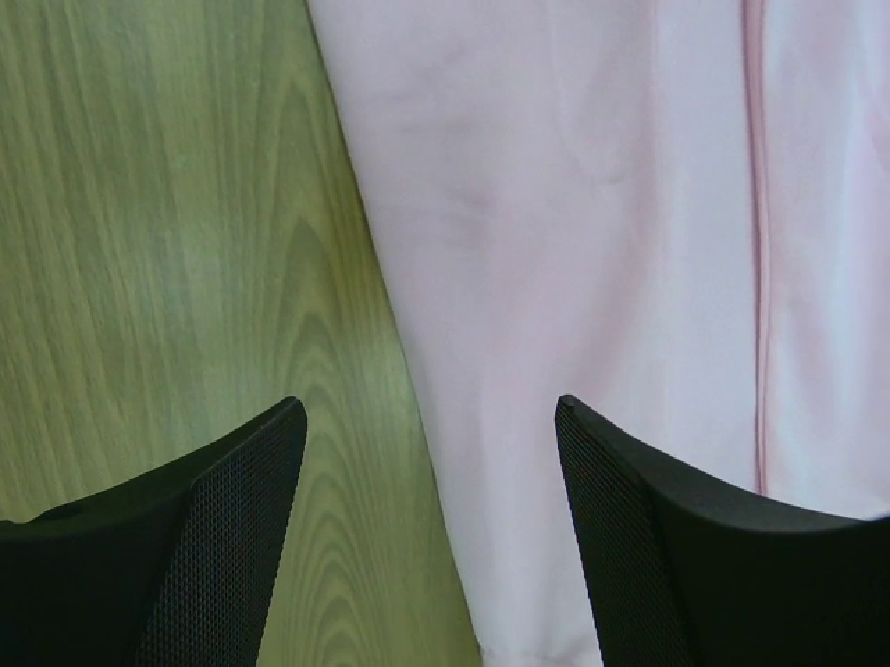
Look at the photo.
**How far across, left or right, is the pink cloth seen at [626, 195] from the jaws?
A: 7.5 centimetres left
B: 7.5 centimetres right**
B

**Estimate the camera's range to the pink cloth.
A: 34.6 centimetres
B: 21.0 centimetres**
B

